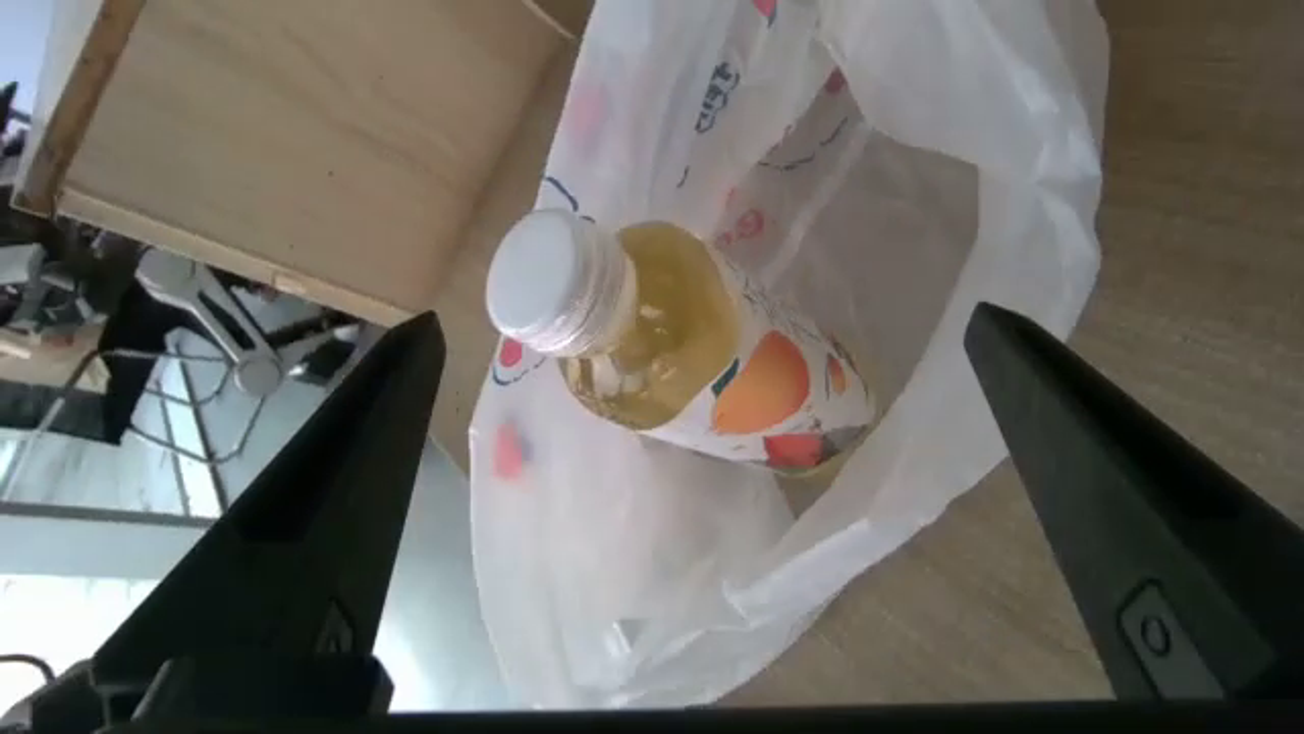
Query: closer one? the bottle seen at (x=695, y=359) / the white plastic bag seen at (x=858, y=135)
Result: the bottle
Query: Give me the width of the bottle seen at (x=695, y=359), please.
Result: 2.4 in
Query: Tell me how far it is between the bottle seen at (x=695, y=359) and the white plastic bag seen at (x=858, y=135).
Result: 7.9 in
